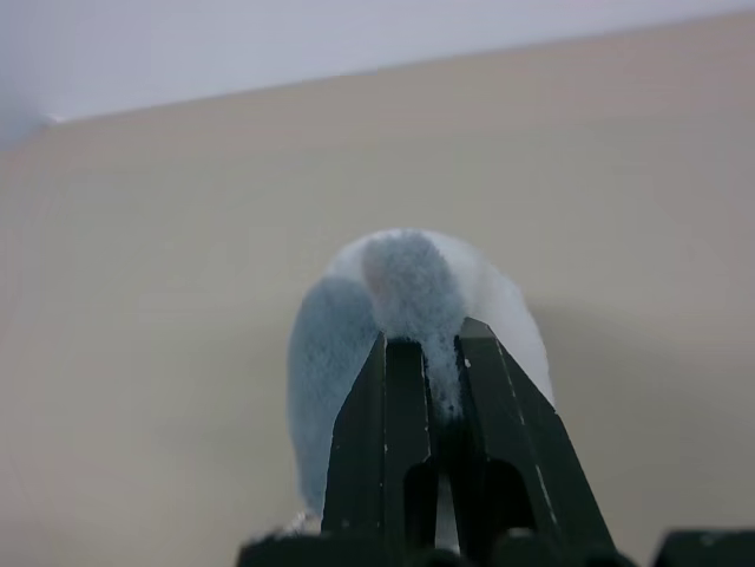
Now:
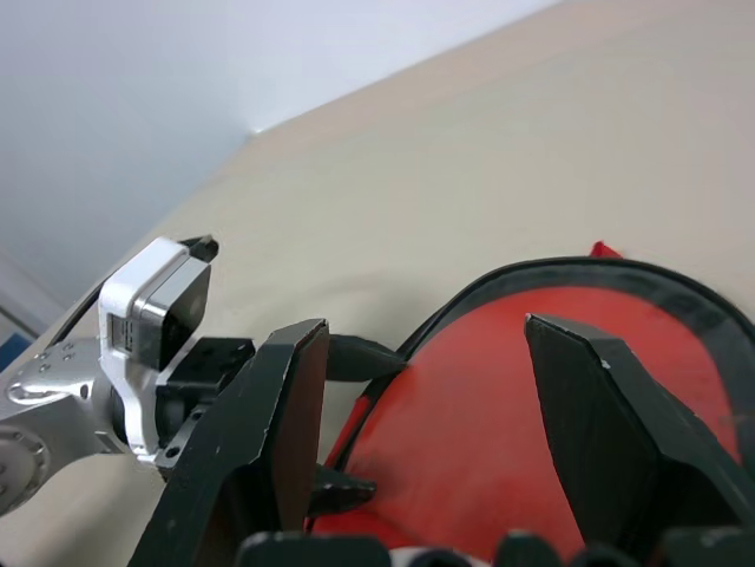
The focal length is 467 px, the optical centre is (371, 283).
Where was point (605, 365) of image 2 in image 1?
on the gripper
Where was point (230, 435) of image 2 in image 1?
on the gripper
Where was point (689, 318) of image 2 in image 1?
out of view
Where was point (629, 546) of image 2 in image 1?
on the gripper
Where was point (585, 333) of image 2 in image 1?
on the gripper
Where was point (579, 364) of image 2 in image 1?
on the gripper
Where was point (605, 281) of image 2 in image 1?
out of view
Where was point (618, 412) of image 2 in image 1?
on the gripper
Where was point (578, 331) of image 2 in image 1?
on the gripper
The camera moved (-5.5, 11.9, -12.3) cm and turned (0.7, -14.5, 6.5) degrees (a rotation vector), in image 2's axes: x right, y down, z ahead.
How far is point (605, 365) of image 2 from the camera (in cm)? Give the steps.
In image 1: it moves with the camera, so can't triangulate
Depth by eye ≈ 7.2 cm
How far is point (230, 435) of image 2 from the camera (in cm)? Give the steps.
In image 1: it moves with the camera, so can't triangulate
Depth by eye ≈ 6.4 cm
